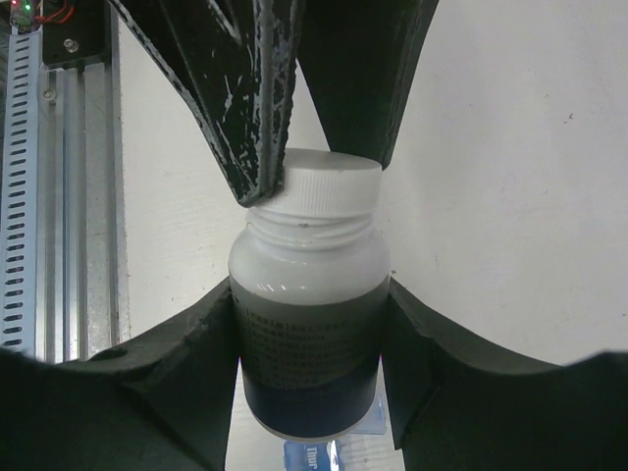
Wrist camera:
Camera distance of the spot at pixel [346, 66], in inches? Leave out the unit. 4.3
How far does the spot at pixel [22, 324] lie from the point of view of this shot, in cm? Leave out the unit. 34.0
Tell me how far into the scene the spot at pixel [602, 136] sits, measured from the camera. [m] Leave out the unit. 0.325
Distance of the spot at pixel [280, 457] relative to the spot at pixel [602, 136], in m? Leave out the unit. 0.378
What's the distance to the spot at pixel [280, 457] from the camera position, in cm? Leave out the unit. 29.5
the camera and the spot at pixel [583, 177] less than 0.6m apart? yes
